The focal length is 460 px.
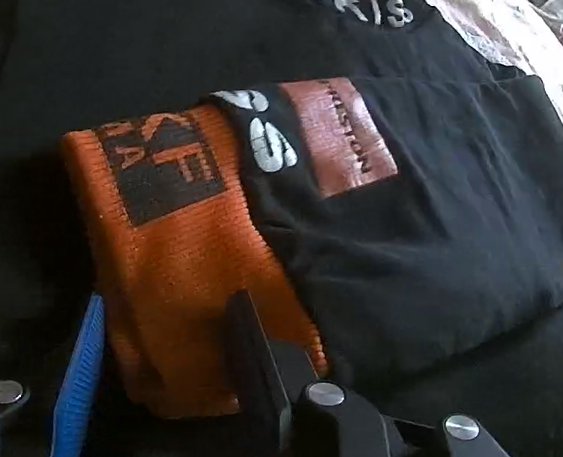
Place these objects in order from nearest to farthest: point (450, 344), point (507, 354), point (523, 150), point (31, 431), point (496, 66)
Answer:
point (31, 431), point (450, 344), point (507, 354), point (523, 150), point (496, 66)

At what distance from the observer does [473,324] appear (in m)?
0.17

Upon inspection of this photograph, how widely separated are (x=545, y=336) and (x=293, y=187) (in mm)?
164

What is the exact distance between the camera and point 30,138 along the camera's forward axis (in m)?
0.11

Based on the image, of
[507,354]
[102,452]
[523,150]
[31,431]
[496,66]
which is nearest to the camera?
[31,431]

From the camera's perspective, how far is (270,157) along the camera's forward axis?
143 mm

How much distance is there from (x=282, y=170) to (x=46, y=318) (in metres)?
0.09

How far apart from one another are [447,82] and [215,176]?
0.18m

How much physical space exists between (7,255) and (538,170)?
1.003 feet

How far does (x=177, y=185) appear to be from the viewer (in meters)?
0.12

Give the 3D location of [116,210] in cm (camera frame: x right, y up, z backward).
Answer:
(-4.0, 0.4, -10.8)

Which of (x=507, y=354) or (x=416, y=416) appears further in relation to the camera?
(x=507, y=354)

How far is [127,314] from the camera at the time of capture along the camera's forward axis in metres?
0.10

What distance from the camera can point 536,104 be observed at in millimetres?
304

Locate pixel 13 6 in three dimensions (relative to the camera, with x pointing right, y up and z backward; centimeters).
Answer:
(-8.3, 7.2, -11.7)

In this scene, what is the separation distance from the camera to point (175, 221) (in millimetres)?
115

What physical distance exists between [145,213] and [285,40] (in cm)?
11.1

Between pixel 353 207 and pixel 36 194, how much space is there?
108mm

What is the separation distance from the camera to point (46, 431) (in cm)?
6.3

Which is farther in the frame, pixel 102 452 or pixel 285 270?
pixel 285 270

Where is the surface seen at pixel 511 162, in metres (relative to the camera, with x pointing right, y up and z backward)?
(0.145, 0.037, -0.260)

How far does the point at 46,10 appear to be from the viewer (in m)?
0.12

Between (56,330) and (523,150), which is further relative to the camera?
(523,150)
